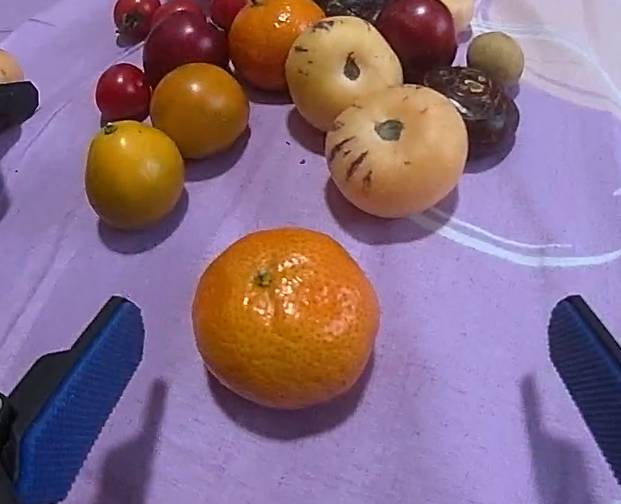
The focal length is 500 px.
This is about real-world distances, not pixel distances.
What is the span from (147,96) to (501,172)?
159 millimetres

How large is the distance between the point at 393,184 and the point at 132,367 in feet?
0.302

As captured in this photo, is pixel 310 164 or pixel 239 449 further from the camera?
pixel 310 164

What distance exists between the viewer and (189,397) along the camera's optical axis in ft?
0.466

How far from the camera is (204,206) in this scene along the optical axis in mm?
184

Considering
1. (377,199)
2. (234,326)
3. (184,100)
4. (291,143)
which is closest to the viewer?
(234,326)

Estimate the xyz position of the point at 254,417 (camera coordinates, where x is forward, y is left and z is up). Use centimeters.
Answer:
(13.7, 1.6, -4.8)

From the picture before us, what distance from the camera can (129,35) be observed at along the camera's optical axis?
264mm

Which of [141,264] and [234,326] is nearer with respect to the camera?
[234,326]

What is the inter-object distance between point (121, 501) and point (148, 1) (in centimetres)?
25.8

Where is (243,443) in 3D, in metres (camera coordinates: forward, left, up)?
(0.132, 0.019, -0.055)

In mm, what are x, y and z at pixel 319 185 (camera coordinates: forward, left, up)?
(184, -3, 25)

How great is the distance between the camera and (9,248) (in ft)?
0.599

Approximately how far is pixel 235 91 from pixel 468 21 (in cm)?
13.1

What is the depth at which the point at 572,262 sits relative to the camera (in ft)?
0.494

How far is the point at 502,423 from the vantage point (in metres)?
0.126

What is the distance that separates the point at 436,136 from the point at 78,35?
26.6cm

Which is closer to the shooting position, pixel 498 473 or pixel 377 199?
pixel 498 473

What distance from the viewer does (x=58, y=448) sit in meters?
0.074

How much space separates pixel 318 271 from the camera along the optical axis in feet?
0.389

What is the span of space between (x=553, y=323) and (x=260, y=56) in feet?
0.510

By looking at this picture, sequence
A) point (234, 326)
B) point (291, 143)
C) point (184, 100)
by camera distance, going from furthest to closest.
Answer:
point (291, 143)
point (184, 100)
point (234, 326)

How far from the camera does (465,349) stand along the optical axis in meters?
0.140
